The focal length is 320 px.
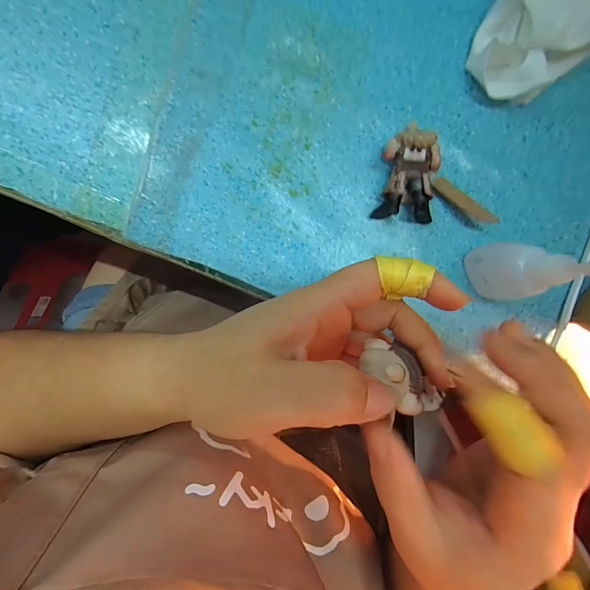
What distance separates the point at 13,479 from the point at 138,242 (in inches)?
5.58

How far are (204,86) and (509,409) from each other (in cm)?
23.1

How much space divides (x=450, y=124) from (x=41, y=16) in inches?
10.21

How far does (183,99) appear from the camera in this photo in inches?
7.89

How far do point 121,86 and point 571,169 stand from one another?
0.294 m

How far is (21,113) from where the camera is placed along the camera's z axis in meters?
0.199

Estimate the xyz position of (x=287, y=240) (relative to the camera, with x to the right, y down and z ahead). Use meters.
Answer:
(-0.005, -0.036, 0.210)

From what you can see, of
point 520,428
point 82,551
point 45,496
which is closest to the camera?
point 520,428

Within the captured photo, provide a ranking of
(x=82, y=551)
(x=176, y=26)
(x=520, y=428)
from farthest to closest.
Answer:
1. (x=176, y=26)
2. (x=82, y=551)
3. (x=520, y=428)

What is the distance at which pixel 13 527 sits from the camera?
0.449 feet

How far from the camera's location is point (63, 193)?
0.666 feet

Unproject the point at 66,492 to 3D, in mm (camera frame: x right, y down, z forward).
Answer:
(-110, 95, 155)

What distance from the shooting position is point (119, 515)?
0.479 feet

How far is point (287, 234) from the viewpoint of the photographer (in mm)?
210

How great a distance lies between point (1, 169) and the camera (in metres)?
0.201

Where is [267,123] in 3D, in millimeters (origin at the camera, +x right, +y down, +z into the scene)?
(-18, -109, 205)

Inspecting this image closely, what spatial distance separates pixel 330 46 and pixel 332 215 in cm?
10.4

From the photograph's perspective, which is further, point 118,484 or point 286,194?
point 286,194

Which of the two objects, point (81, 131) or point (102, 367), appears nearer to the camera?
point (102, 367)

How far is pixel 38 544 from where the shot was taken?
0.435 feet

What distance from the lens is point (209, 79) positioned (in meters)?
0.200

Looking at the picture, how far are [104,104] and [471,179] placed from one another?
9.38 inches

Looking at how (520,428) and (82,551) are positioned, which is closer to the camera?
(520,428)
